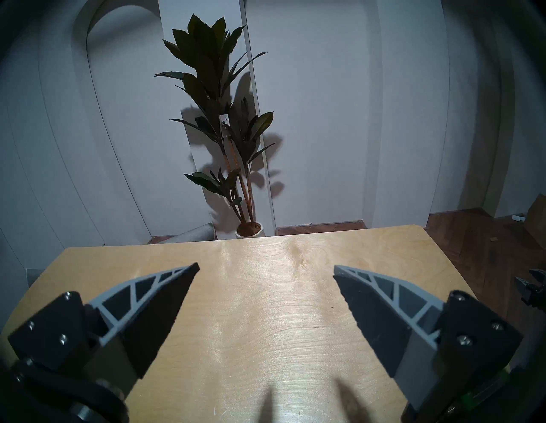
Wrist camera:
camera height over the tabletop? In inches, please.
around 13.8 inches

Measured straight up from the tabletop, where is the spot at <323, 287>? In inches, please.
around 0.0 inches

